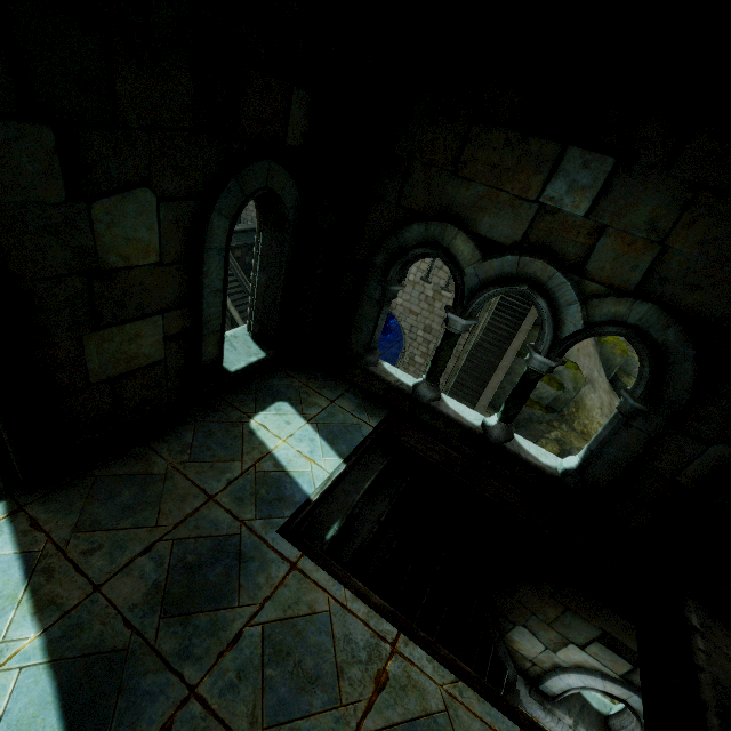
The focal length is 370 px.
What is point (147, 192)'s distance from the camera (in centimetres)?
254

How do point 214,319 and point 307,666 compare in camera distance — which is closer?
point 307,666

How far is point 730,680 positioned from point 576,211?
380 centimetres

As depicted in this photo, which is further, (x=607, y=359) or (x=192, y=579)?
(x=607, y=359)

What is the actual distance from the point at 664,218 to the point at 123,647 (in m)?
4.89

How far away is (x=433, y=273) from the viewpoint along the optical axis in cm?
1630

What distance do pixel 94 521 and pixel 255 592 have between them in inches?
53.8

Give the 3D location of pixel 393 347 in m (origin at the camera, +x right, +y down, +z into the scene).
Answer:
(1.95, -1.24, 25.52)

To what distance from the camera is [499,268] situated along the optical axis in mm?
3607

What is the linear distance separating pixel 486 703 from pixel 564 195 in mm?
3955

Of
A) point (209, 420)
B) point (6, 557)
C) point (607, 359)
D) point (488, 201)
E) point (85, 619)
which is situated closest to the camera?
point (85, 619)

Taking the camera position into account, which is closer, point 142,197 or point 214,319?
point 142,197

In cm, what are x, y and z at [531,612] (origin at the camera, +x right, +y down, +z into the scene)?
(226, 336, 496)

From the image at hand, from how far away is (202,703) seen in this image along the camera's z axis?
2.17 m

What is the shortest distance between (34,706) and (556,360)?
4.52 metres

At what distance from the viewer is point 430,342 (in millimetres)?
17641

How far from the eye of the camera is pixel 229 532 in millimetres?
3018

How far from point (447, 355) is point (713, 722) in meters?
3.42

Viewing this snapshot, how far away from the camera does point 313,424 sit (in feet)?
14.1

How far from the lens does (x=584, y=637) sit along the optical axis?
4.68 meters

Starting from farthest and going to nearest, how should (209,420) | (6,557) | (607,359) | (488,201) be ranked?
(607,359), (209,420), (488,201), (6,557)

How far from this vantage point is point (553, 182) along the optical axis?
316 centimetres

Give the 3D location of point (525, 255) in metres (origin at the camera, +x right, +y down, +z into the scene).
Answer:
(1.52, -1.04, 3.46)
